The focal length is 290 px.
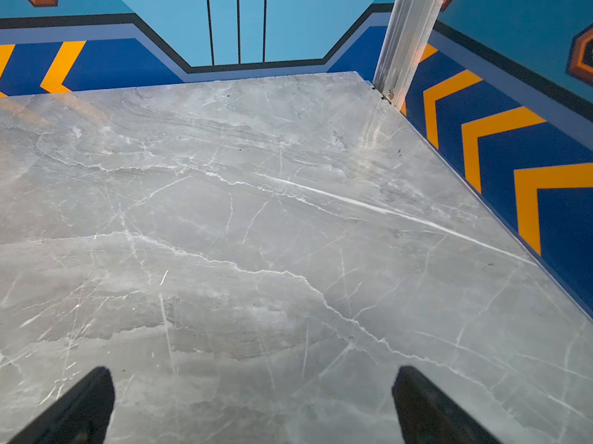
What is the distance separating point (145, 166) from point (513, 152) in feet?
1.22

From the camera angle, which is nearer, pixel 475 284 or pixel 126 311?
pixel 126 311

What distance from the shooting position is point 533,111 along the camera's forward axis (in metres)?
0.31

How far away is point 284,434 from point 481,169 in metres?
0.34

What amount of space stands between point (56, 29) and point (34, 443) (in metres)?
0.43

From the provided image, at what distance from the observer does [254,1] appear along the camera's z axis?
0.36 m

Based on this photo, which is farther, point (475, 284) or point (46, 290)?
point (475, 284)

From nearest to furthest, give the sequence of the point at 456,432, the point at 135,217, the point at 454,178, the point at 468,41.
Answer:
the point at 456,432 < the point at 135,217 < the point at 454,178 < the point at 468,41

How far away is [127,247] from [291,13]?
1.147 feet

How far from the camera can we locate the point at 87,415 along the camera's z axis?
0.07 meters

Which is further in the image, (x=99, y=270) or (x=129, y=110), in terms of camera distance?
(x=129, y=110)

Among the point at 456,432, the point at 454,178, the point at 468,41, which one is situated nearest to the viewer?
the point at 456,432

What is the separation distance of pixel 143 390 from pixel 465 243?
252mm

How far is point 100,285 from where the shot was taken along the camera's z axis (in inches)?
7.28

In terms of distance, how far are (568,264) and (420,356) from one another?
0.662 feet

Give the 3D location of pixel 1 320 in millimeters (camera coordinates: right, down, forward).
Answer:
(-189, 60, 160)

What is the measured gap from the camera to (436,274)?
9.11 inches

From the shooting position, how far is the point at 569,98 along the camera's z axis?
28.1 centimetres

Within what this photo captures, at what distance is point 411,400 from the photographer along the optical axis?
0.302 ft

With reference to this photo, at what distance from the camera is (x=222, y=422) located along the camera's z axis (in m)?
0.15

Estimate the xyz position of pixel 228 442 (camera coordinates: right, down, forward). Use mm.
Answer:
(-36, 105, 146)

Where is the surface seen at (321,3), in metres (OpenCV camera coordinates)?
(0.029, -0.270, 0.384)

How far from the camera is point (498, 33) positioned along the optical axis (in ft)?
1.08
